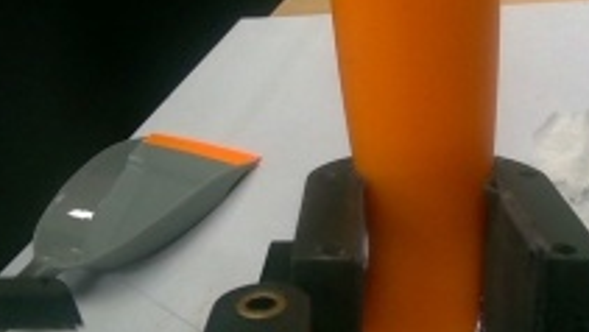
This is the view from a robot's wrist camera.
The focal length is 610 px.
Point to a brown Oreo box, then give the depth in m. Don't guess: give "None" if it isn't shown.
None
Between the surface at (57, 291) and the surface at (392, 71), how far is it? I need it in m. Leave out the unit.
0.202
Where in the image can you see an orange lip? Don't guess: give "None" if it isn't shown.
(202, 149)
